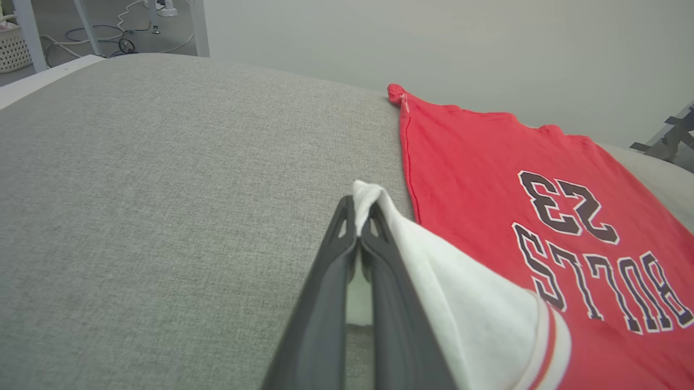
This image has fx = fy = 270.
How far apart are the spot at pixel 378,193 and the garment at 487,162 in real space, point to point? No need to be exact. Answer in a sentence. I'd say 240 mm.
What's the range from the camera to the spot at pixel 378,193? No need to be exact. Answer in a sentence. I'd estimate 96 mm.
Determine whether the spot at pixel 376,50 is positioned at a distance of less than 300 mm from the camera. No
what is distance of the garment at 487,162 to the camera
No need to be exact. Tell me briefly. Looks like 287 mm.
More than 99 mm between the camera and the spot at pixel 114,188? Yes
